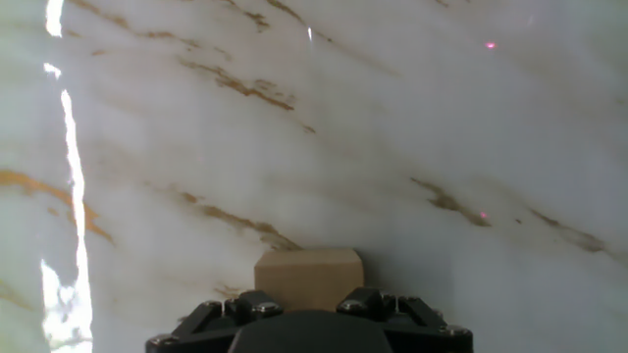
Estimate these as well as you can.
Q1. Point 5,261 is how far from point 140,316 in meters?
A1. Around 0.11 metres, point to point.

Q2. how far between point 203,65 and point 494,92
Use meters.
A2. ~0.20 metres

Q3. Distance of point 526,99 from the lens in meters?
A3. It's roughly 0.28 metres from the lens.

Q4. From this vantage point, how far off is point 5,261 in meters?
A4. Somewhere near 0.32 metres.

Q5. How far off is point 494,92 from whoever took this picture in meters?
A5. Its depth is about 0.29 metres.

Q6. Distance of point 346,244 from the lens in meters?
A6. Depth: 0.29 metres.

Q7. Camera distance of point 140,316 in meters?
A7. Depth: 0.31 metres.

